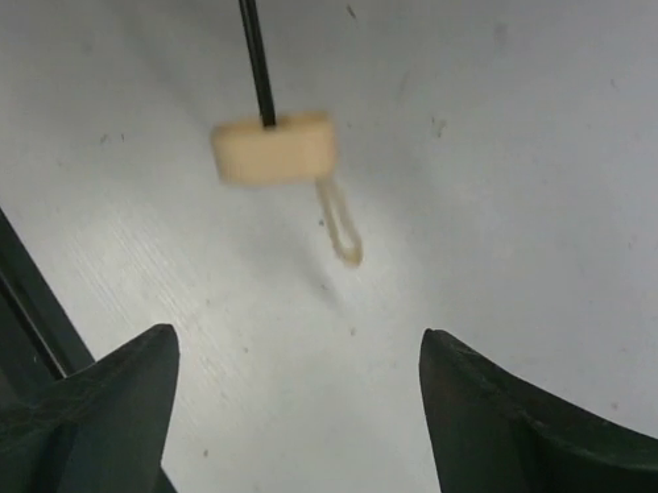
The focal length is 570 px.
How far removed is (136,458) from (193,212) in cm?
38.9

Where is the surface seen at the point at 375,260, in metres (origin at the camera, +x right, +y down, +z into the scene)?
(0.038, 0.012, 0.478)

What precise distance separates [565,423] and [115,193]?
462 millimetres

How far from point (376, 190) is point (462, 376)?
0.384 metres

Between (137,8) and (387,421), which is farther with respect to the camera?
(137,8)

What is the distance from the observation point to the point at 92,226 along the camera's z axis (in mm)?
483

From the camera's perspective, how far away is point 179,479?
18.07 inches

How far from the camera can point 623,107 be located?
492 millimetres

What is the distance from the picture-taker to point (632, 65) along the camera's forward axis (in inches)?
19.51

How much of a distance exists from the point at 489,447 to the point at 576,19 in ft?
1.645

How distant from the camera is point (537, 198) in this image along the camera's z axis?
0.483 meters

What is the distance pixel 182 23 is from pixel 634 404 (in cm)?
49.7

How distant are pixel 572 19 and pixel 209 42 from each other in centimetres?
31.3

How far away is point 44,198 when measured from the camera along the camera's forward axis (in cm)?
48.6

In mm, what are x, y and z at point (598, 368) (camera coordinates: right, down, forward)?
(219, 100, 468)

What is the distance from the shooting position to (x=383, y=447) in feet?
1.515

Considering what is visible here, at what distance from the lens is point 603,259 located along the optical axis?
18.80 inches

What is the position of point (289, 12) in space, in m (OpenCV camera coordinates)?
(-0.035, -0.202, 0.501)

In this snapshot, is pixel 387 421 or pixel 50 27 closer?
pixel 387 421

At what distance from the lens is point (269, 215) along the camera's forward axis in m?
0.483
